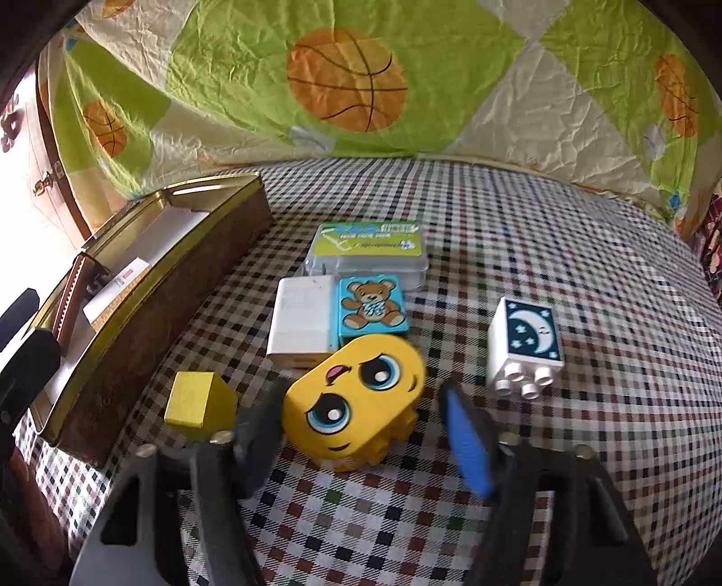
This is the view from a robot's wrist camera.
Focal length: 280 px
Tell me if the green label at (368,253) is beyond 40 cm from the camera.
no
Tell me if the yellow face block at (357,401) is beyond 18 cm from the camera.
no
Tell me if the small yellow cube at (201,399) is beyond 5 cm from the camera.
yes
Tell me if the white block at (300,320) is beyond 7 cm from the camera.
yes
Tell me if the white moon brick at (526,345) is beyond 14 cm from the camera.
no
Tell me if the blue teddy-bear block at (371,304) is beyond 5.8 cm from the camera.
yes
